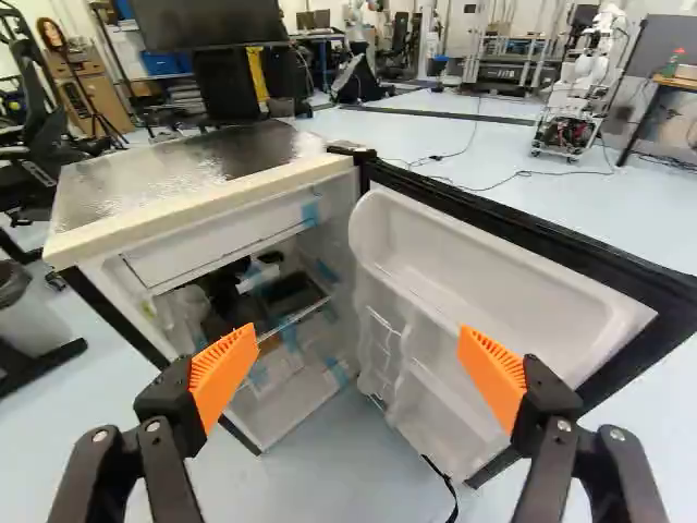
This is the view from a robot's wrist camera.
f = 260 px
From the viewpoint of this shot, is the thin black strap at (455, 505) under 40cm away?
no
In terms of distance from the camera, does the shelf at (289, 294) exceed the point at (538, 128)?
no
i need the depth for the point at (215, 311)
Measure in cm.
73.5cm
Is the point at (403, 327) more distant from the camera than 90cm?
no
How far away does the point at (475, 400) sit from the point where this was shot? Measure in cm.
48.3cm
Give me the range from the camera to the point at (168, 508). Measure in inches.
3.0in
